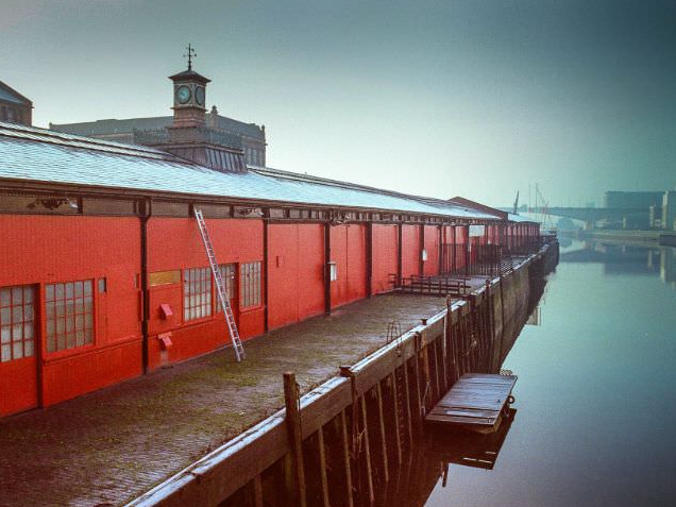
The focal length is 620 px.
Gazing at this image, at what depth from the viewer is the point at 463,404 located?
63.4 ft

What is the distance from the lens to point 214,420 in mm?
10750

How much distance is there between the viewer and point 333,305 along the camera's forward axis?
2495 centimetres

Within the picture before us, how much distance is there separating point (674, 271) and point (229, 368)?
81445mm

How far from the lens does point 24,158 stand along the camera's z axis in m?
12.3

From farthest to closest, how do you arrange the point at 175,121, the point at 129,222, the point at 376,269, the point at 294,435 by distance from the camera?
the point at 376,269 → the point at 175,121 → the point at 129,222 → the point at 294,435

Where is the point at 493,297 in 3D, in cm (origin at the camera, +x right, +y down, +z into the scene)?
(803, 226, 3225)

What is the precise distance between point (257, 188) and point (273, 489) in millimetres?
12210

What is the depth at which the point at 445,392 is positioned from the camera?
69.7ft

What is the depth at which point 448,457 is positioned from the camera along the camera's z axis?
1865cm

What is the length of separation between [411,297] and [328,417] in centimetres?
1771

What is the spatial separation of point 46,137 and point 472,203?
65.6 m

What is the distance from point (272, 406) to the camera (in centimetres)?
1167

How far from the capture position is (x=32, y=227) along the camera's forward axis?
36.3 ft

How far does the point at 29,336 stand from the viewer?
11248 mm

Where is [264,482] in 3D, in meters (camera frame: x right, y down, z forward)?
(-1.29, 3.98, 10.66)

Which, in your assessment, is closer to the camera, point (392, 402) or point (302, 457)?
point (302, 457)

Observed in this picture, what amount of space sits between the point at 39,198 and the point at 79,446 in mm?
4678

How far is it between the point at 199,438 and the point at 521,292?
40.1 metres

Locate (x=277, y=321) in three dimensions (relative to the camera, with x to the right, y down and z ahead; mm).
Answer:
(-1985, 2246, 20229)

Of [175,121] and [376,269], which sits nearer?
[175,121]

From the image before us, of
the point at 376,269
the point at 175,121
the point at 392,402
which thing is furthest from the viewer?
the point at 376,269

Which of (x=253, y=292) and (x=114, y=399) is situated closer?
(x=114, y=399)
